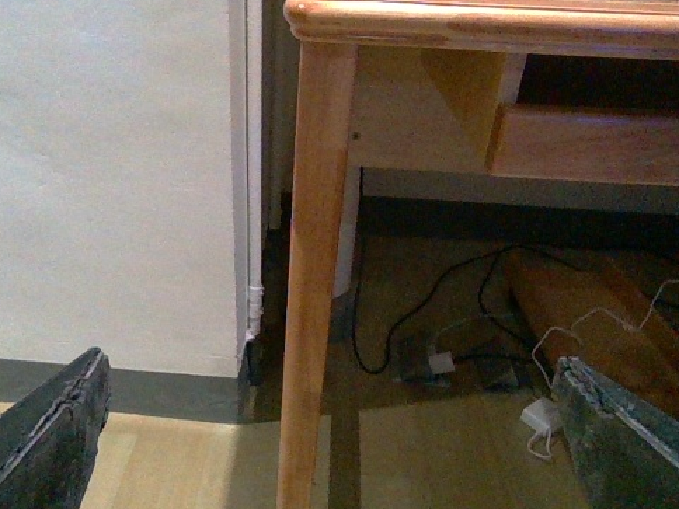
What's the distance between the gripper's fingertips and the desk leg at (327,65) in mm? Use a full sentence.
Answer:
Right now, the desk leg at (327,65) is 309 millimeters from the gripper tips.
